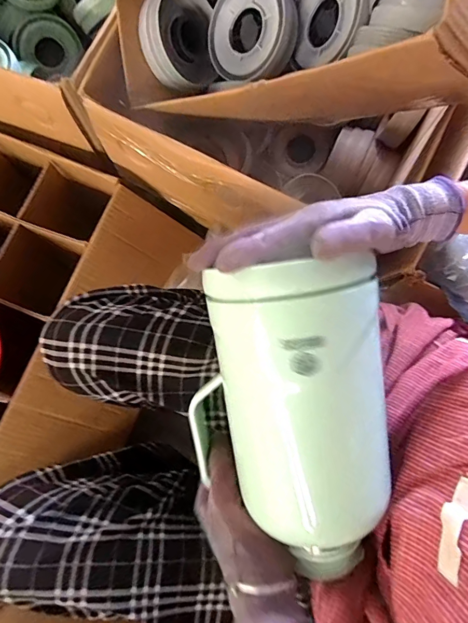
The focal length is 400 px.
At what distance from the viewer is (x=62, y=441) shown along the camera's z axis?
0.58m

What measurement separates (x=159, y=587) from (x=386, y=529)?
202mm

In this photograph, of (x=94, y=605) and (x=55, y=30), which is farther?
(x=55, y=30)

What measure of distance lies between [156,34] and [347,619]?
727 mm

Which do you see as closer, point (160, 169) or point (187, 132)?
point (160, 169)

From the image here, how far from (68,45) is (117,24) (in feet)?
1.26

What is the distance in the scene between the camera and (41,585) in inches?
12.87

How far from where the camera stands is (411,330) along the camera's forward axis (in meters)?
0.43

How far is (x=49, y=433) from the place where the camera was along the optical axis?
575 mm

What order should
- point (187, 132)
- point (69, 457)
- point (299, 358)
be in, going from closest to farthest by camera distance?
point (299, 358) → point (69, 457) → point (187, 132)

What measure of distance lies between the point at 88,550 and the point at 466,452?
12.30 inches

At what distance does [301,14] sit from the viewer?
22.83 inches

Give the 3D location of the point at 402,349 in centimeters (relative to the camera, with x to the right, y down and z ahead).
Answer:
(17.5, 3.9, 41.7)

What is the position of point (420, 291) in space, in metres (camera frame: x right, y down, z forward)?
(0.242, -0.026, 0.521)

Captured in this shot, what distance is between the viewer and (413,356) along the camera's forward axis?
16.23 inches

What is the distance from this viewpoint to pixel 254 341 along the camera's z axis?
32.0 centimetres

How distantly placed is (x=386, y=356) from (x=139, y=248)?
41.8cm

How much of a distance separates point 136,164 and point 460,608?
622mm

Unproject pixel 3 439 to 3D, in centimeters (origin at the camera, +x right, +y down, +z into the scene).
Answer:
(-31.3, 17.4, 54.5)

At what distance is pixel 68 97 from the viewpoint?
0.55m

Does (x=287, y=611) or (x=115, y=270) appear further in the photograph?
(x=115, y=270)

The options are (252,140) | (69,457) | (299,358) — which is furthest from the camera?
(252,140)

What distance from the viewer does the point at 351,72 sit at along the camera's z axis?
15.04 inches
